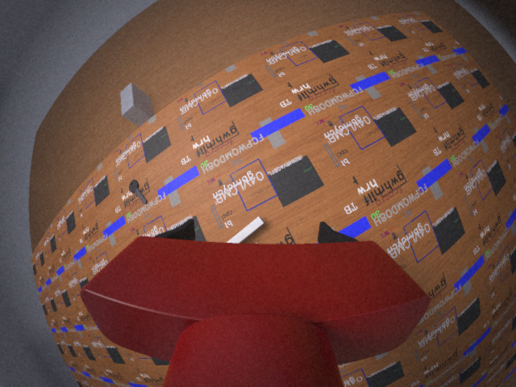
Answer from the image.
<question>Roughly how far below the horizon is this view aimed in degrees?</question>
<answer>75°.</answer>
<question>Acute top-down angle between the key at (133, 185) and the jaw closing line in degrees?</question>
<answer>40°.</answer>
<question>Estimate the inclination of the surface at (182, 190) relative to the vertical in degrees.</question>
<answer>90°.</answer>
